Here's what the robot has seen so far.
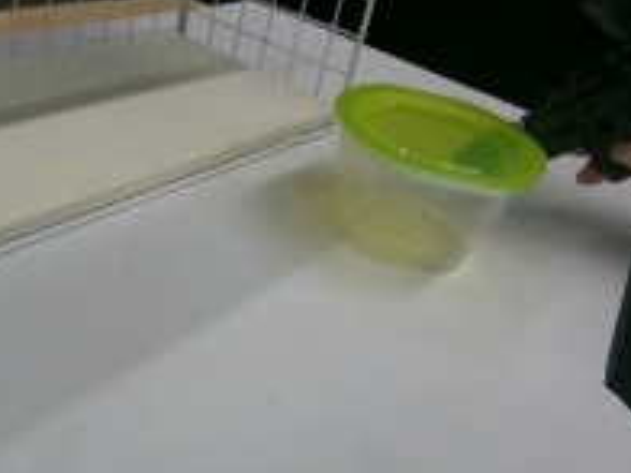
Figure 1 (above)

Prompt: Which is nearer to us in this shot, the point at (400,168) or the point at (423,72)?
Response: point at (400,168)

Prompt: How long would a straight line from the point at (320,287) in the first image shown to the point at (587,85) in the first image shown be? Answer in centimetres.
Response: 19.0

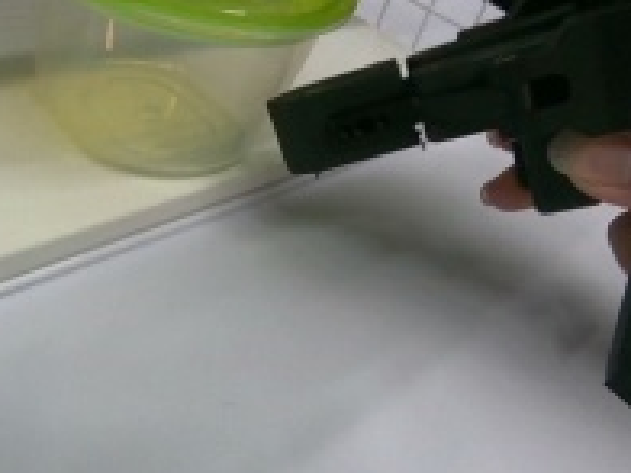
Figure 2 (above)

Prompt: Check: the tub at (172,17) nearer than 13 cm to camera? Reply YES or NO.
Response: NO.

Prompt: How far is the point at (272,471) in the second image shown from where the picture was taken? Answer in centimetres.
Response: 17.3

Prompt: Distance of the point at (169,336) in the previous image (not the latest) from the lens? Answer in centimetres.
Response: 27.3

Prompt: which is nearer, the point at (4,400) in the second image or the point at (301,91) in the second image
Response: point at (4,400) in the second image

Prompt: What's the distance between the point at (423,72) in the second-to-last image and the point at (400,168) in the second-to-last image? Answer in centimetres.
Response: 32.8

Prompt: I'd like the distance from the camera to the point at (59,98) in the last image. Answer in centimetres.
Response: 21.2

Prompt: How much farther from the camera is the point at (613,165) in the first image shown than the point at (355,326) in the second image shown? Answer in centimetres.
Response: 17.8

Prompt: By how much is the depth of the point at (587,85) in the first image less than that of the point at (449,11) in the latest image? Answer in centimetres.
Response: 10.2

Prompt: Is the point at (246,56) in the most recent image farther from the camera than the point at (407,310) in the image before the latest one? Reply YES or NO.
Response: NO.

